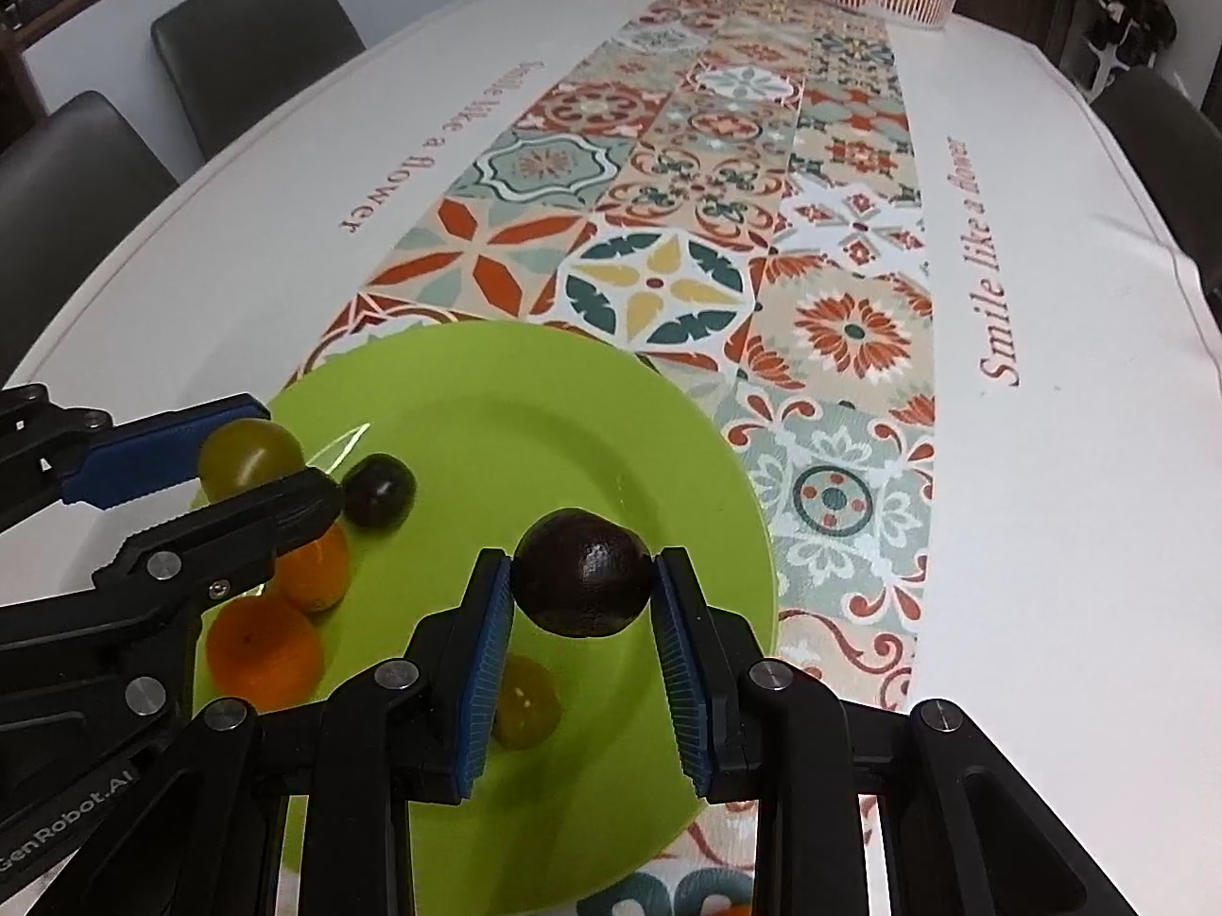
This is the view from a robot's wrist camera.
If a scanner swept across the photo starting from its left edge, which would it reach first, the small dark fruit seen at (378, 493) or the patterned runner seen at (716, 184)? The small dark fruit.
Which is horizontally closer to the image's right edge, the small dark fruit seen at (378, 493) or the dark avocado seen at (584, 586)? The dark avocado.
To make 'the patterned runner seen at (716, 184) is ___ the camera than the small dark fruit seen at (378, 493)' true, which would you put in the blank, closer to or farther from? Farther from.
